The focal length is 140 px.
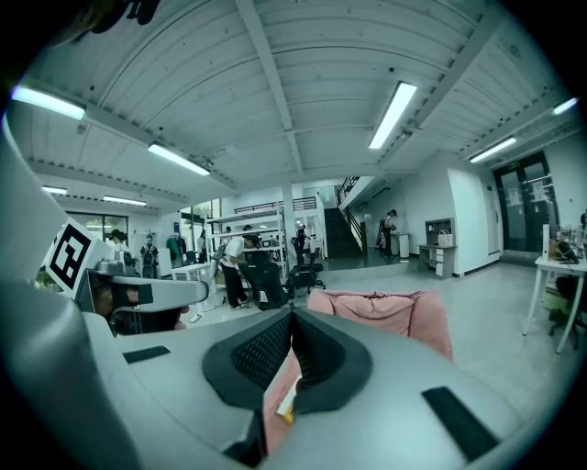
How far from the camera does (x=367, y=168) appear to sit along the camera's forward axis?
2964 mm

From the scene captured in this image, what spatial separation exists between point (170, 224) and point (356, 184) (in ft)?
22.853

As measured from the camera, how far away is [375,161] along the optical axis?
280.4 centimetres

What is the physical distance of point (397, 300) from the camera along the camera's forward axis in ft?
1.677

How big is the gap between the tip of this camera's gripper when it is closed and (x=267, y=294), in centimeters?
155.6

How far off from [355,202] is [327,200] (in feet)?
3.429

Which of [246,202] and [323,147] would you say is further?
[246,202]

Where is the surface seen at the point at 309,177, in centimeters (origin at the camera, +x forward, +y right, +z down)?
(314.8, 38.0, -149.4)

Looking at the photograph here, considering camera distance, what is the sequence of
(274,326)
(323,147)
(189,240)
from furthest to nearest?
(189,240), (323,147), (274,326)

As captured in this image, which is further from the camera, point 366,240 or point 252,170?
point 366,240

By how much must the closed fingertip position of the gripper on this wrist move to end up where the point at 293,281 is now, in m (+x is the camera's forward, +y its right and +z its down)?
(1.959, 0.010, 0.584)

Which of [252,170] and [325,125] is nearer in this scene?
[325,125]

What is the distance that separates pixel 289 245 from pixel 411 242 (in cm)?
363.4

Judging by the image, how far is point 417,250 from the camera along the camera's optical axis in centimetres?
318.3

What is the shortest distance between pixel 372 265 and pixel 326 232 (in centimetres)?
220.7

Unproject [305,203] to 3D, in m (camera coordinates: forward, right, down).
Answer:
(4.919, 0.442, -1.322)

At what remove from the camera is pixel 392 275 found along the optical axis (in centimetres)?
301.7

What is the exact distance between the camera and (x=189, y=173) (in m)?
2.464

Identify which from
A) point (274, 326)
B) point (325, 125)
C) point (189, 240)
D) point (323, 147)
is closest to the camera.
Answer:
point (274, 326)

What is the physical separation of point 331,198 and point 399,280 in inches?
138.75

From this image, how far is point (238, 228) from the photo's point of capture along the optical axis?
11.204 ft

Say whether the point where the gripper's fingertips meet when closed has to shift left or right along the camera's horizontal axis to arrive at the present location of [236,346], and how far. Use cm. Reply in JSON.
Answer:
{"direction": "left", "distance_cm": 1.8}

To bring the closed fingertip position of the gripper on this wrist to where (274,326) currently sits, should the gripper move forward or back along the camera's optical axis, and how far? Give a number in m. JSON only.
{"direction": "back", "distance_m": 0.028}

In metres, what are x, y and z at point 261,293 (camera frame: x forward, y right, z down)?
(1.535, -0.372, 0.625)

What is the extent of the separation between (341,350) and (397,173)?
15.648 ft

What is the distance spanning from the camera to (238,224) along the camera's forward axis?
3385 millimetres

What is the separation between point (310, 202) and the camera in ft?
16.084
